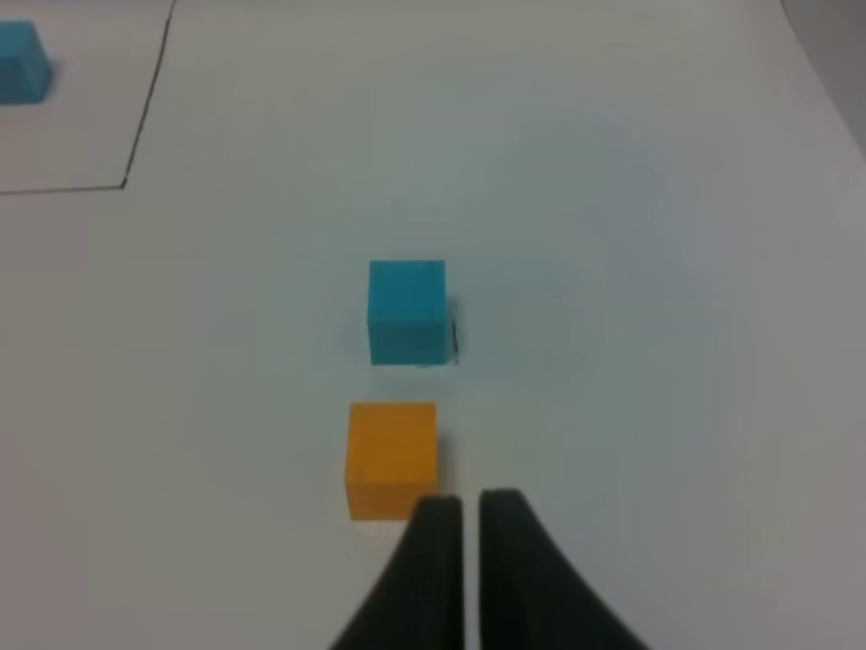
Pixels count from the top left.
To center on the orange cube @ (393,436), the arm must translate left.
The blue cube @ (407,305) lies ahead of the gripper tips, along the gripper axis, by 29 cm.
